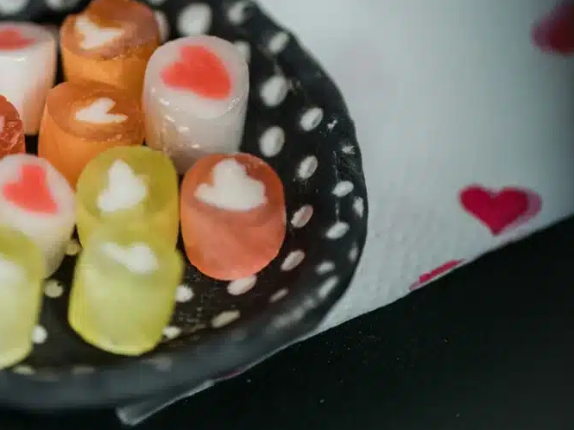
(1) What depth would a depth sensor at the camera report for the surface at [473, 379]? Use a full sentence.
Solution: The depth of the surface at [473, 379] is 16.8 centimetres.
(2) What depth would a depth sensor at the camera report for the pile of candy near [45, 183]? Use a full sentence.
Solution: The depth of the pile of candy near [45, 183] is 17.0 centimetres.
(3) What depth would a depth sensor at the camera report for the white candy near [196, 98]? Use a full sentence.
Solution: The depth of the white candy near [196, 98] is 17.8 centimetres.
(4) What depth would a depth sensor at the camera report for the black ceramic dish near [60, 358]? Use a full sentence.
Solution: The depth of the black ceramic dish near [60, 358] is 16.4 centimetres.
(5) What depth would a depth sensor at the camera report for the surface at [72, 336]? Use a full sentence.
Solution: The depth of the surface at [72, 336] is 16.7 centimetres.
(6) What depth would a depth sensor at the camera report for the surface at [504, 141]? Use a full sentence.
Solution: The depth of the surface at [504, 141] is 19.0 centimetres.
